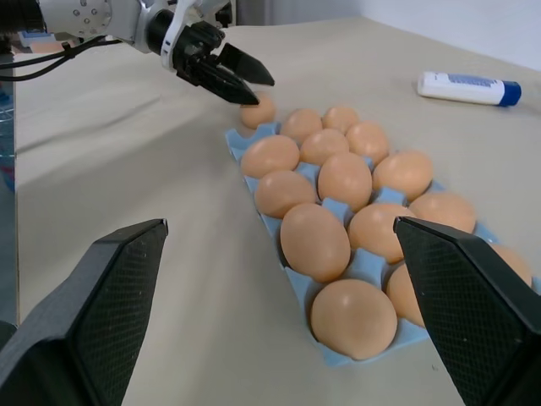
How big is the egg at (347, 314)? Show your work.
Real size ≈ 4.5 cm
Edges: (314, 298), (393, 338)
Size in pixels = √((393 - 314)² + (338 - 298)²) = 89 px
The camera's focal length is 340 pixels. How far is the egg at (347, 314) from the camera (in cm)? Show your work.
Depth = focal length · real size / size in pixels = 340 · 4.5 / 89 = 17.2 cm
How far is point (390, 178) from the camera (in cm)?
26.8
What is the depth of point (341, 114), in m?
0.344
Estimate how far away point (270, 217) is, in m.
0.236
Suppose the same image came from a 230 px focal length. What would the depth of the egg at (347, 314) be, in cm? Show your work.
Depth = focal length · real size / size in pixels = 230 · 4.5 / 89 = 11.6 cm
